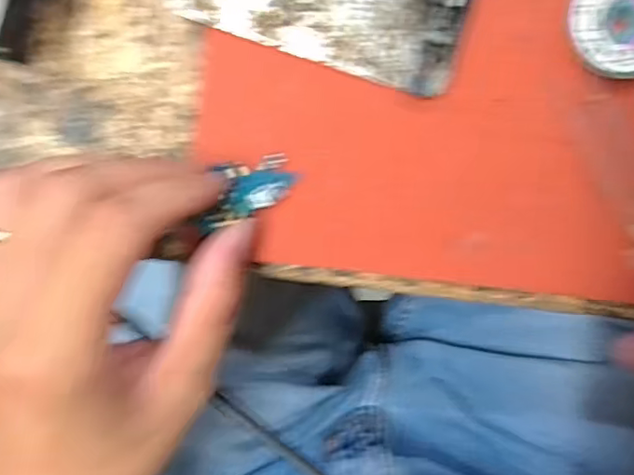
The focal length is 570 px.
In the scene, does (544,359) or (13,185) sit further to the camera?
(544,359)

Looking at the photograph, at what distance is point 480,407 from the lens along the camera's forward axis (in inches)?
16.26

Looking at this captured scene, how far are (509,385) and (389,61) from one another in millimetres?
277

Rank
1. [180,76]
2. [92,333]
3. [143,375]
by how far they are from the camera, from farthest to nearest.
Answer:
[180,76] > [143,375] > [92,333]

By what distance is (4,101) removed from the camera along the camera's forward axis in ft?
0.831

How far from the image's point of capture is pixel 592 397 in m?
0.370

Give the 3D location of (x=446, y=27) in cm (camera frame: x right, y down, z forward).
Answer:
(5.0, -8.2, 21.2)

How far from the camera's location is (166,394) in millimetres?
215

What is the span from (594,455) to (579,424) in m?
0.021

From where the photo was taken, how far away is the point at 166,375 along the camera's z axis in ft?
0.708

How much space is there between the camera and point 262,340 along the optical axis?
36.6cm

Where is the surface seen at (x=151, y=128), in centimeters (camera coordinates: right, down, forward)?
(-6.8, -4.6, 24.7)

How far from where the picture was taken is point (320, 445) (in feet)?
1.283

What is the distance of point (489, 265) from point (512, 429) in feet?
0.709

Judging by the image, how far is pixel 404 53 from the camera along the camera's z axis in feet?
0.734

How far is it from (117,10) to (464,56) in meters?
0.145

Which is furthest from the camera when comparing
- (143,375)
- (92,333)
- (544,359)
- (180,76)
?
(544,359)

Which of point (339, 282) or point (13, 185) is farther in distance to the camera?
point (339, 282)

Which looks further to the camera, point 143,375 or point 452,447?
point 452,447

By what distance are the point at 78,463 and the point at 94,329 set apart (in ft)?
0.170

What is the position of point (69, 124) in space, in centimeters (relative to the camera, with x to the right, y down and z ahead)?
(-10.2, -4.8, 25.1)

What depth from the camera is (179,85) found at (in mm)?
245

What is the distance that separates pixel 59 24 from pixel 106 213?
103mm
